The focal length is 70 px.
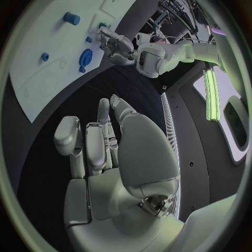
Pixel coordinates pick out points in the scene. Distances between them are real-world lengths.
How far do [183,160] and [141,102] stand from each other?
125.7cm

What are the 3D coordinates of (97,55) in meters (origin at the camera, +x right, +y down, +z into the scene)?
(-0.126, -0.269, 0.259)

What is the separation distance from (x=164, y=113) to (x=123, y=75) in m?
1.647

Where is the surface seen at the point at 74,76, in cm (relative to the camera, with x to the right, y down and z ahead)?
(-19.8, -15.9, 21.4)

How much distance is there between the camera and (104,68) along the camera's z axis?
1.510 ft

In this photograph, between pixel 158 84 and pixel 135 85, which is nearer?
pixel 135 85

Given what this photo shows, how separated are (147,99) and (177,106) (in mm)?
1041

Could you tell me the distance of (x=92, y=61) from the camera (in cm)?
26.0

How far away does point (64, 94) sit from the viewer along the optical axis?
0.231 m

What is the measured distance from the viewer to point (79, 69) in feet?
0.704

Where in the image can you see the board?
(37, 78)

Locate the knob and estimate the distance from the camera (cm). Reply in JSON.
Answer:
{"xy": [85, 56], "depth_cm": 18.1}

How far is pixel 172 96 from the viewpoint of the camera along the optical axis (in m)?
2.094

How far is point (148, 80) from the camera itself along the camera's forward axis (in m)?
2.398

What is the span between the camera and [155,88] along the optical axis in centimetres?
257.6

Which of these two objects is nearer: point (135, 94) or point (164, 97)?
point (135, 94)

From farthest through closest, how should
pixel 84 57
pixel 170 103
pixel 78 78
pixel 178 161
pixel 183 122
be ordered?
pixel 170 103 > pixel 183 122 > pixel 178 161 > pixel 78 78 > pixel 84 57

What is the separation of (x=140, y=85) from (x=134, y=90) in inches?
16.13

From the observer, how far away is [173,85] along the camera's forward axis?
7.487 feet
